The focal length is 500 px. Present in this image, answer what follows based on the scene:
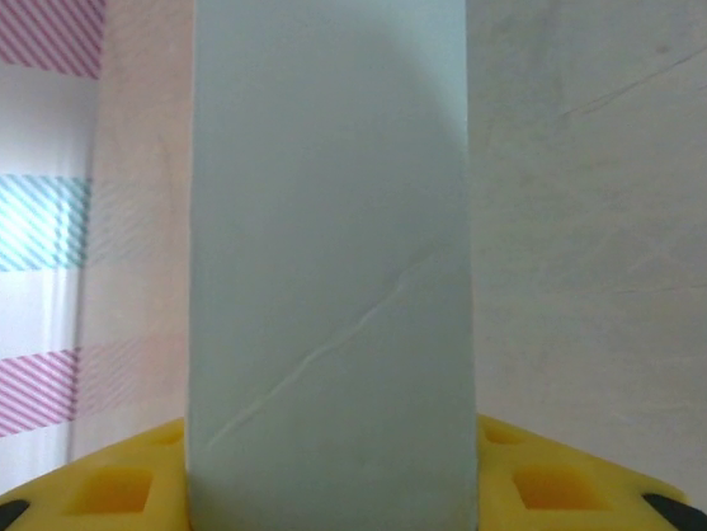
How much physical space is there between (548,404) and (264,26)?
133mm

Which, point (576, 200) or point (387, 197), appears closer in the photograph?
point (387, 197)

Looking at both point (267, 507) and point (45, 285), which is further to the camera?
point (45, 285)

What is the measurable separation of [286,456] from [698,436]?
0.374 feet

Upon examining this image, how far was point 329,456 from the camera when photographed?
68 mm

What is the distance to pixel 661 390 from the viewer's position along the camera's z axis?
13.3cm

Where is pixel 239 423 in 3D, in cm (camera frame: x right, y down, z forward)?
(-1.6, 2.2, 6.9)

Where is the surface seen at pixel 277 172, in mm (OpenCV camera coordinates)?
(-11, -14, 72)

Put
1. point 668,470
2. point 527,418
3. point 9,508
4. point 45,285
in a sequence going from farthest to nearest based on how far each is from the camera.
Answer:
point 45,285
point 527,418
point 668,470
point 9,508

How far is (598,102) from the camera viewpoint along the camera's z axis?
138mm

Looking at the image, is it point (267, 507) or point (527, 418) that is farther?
point (527, 418)

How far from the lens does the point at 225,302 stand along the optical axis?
2.79 inches

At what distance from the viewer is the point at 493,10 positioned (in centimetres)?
15.7

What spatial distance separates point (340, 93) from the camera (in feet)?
0.240

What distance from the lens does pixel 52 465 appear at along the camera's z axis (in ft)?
1.708

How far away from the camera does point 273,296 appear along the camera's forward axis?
2.78 inches

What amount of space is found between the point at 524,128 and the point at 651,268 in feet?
0.176

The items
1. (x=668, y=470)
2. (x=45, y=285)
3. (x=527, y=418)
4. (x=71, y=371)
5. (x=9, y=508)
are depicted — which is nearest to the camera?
(x=9, y=508)

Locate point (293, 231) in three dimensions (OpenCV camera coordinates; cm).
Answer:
(-0.9, -0.5, 7.1)

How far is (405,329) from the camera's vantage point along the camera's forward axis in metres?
0.070

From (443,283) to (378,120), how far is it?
25 millimetres

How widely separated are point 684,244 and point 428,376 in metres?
0.095

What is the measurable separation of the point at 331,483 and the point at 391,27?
0.216ft
